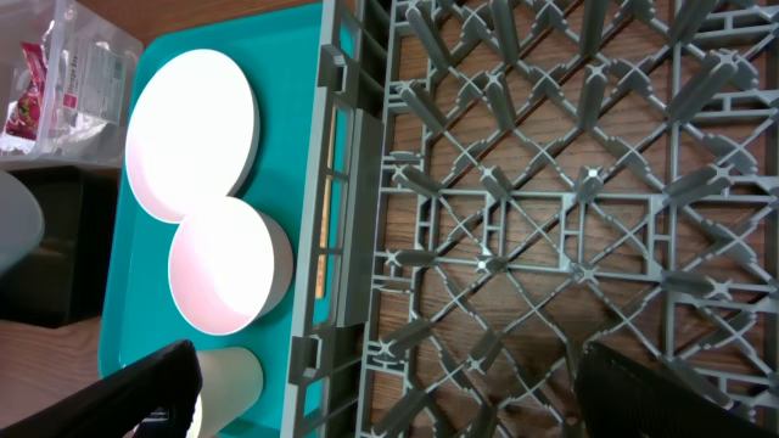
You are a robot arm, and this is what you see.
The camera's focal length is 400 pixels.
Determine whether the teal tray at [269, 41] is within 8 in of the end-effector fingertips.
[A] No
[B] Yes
A

